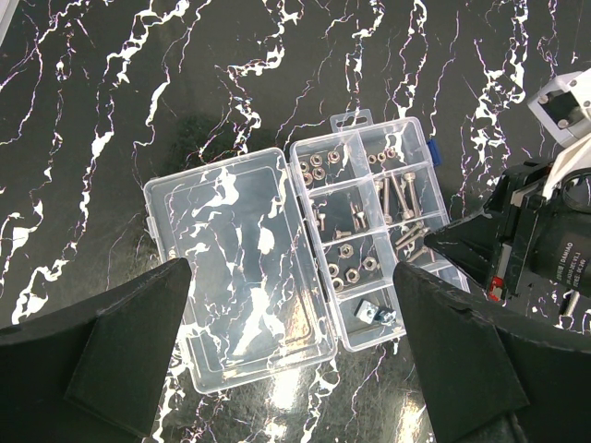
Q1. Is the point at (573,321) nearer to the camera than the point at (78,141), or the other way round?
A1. It's the point at (78,141).

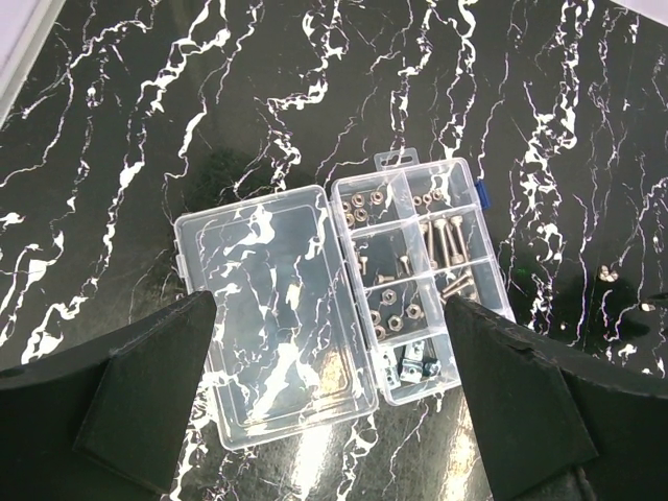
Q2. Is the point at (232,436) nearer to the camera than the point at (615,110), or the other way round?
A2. It's the point at (232,436).

